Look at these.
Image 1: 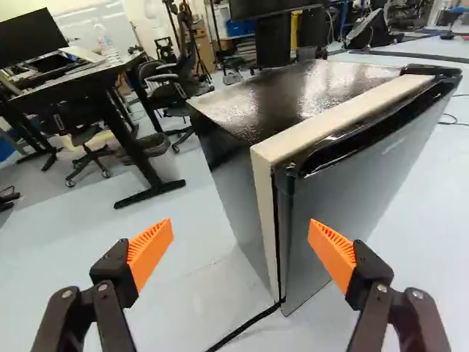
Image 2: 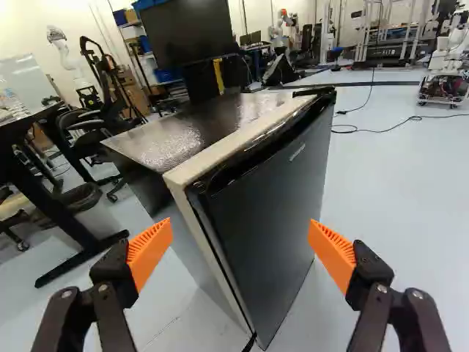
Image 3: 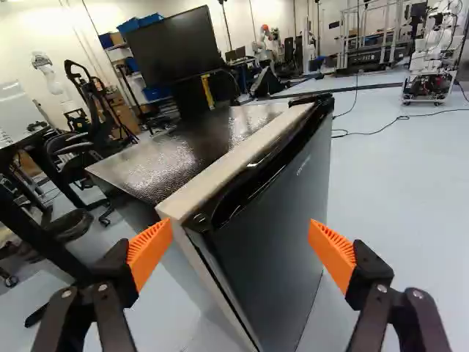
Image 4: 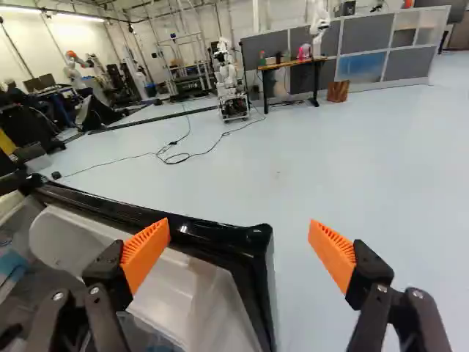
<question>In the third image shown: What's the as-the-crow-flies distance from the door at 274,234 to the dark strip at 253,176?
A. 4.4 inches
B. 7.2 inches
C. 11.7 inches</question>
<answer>A.</answer>
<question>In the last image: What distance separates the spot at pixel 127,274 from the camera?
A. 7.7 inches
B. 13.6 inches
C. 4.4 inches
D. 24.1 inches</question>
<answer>C.</answer>
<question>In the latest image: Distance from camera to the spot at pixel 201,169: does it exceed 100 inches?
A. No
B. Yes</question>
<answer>A.</answer>
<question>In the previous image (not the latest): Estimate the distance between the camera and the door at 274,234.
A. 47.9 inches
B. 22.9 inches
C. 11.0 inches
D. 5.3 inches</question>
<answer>C.</answer>
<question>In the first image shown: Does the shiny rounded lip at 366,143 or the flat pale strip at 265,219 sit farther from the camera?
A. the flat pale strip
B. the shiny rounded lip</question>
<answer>A.</answer>
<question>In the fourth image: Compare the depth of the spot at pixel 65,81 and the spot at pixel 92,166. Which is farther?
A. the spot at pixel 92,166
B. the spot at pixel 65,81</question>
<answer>B.</answer>
